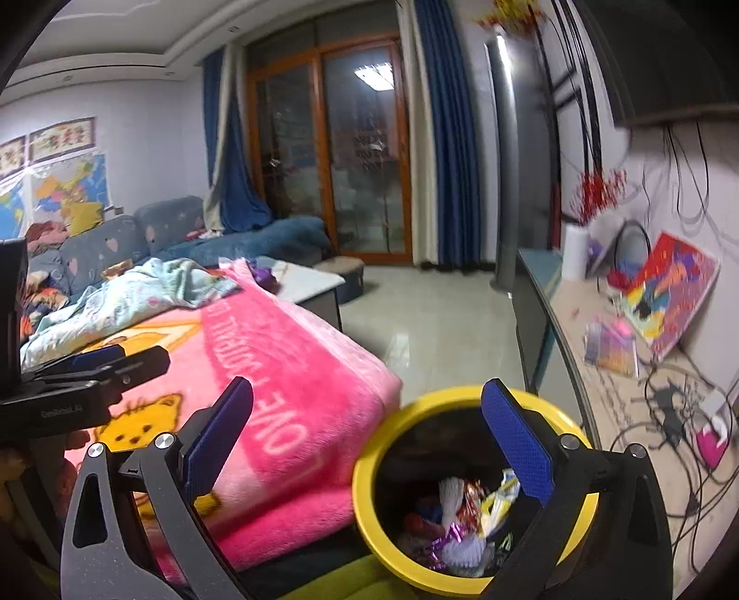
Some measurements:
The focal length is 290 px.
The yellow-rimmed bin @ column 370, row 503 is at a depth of 224 mm.
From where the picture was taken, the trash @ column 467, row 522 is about 321 mm away.
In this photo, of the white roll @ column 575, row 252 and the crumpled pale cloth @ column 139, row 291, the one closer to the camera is the crumpled pale cloth.
